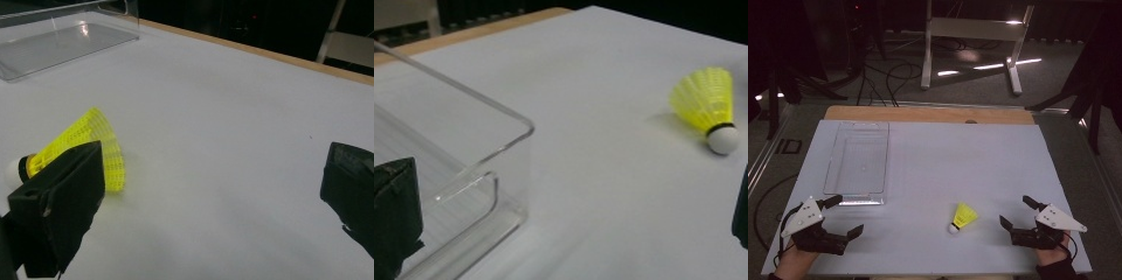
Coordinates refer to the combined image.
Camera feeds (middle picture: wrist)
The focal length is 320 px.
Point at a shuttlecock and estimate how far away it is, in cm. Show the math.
Pixel: (710, 104)
Edges: (698, 69), (707, 145)
Size in the image = sqrt((707 - 698)^2 + (145 - 69)^2) = 77 px
True size: about 7.7 cm
Depth = focal length * true size / size in the image = 320 * 7.7 / 77 = 32.0 cm
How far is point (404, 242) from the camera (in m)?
0.080
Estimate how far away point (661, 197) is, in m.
0.258
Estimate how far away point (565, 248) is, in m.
0.216
